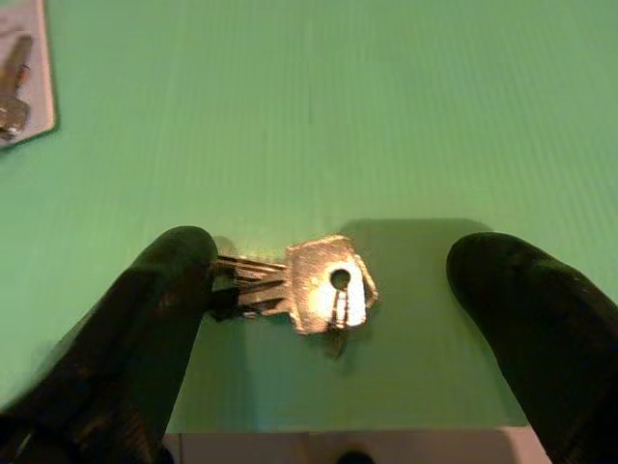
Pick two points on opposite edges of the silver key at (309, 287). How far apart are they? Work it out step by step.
True span ≈ 3.6 cm
Endpoints: (237, 301), (370, 276)
Apparent span = √((370 - 237)² + (301 - 276)²) = 135 px
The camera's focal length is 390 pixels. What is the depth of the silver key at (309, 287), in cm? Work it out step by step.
Depth = focal length · true span / apparent span = 390 · 3.6 / 135 = 10.4 cm
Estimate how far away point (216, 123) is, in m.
0.128
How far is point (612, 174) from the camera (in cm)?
11.3
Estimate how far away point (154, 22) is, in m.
0.151
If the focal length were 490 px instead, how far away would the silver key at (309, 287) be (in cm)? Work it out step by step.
Depth = focal length · true span / apparent span = 490 · 3.6 / 135 = 13.1 cm
